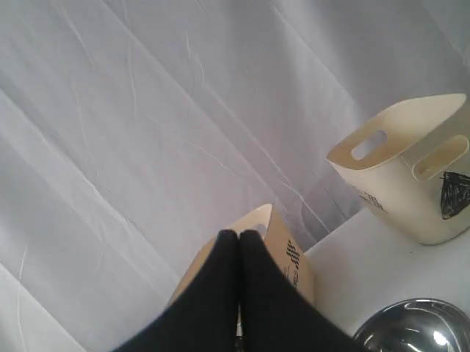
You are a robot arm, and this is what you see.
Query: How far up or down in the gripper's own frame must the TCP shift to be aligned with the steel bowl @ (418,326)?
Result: 18.7 cm down.
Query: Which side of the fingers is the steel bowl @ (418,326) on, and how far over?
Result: 16.7 cm to the right.
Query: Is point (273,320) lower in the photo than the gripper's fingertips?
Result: Yes.
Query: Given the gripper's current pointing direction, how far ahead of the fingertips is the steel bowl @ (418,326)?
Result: Around 15.7 cm.
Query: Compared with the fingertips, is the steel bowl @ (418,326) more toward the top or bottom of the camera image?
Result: Bottom.
